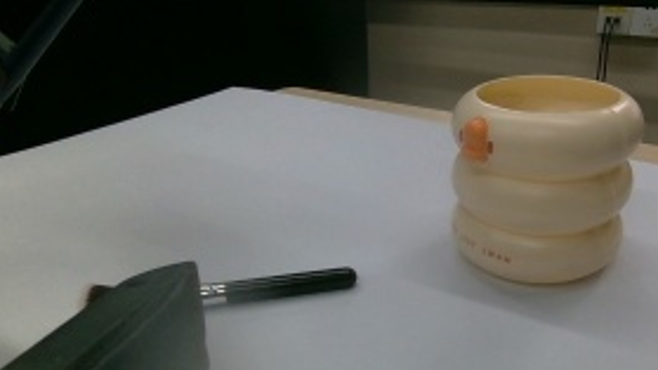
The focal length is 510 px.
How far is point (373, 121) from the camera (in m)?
0.566
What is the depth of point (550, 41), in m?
1.488
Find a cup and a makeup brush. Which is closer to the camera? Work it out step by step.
Cup: pixel (548, 130), depth ≈ 24.4 cm
Makeup brush: pixel (333, 279), depth ≈ 29.4 cm
Comparison: 24.4 < 29.4
Answer: cup
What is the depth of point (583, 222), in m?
0.267
